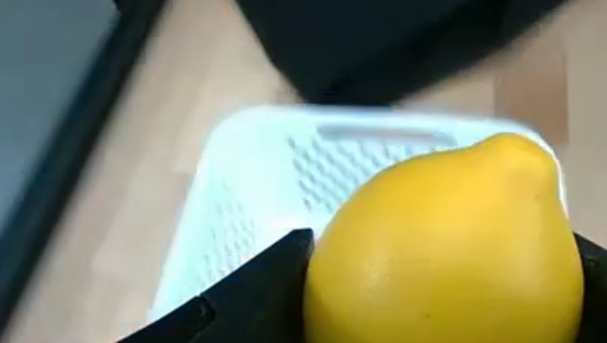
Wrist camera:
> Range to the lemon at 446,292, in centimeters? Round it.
7 centimeters
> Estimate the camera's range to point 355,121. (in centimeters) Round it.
24 centimeters
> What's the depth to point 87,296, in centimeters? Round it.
31 centimeters
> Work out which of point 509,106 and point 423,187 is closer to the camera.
Point 423,187
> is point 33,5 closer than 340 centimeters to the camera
Yes
